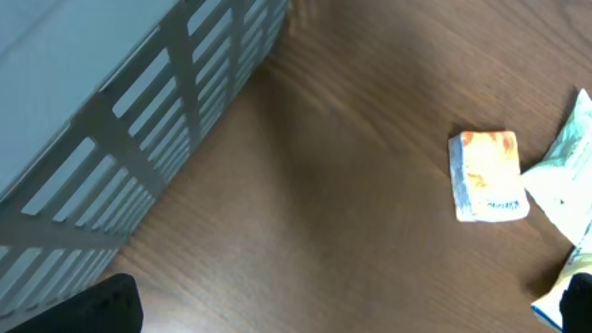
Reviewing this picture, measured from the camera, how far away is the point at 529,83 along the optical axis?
0.404 m

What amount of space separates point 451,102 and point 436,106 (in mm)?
16

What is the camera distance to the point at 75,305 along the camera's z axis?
84 mm

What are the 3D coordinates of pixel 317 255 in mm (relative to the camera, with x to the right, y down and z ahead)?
(18, 69, 348)

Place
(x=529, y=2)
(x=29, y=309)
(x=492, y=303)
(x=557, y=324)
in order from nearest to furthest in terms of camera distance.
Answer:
1. (x=29, y=309)
2. (x=557, y=324)
3. (x=492, y=303)
4. (x=529, y=2)

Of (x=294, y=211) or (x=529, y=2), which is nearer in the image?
(x=294, y=211)

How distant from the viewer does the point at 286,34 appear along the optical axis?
0.390 m

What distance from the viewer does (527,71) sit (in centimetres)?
40.8

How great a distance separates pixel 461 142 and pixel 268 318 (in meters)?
0.208

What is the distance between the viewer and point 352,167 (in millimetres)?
367

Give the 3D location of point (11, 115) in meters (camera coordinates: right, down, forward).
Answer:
(-0.065, -0.012, 0.109)

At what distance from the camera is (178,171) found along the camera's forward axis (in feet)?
1.091

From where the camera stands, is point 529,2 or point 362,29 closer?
point 362,29

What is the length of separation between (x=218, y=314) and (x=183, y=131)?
0.151 metres

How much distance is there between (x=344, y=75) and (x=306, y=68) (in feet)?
0.112

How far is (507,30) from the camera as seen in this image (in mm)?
416

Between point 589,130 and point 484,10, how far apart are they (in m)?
0.157

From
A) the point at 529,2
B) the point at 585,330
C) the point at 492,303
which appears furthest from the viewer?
the point at 529,2

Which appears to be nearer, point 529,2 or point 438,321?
point 438,321

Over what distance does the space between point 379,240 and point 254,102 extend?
0.154 metres

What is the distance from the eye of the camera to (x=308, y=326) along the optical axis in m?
0.335

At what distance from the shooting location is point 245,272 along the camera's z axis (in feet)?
1.116

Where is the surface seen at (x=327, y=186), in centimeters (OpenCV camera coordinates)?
(2.6, 1.6, 36.1)
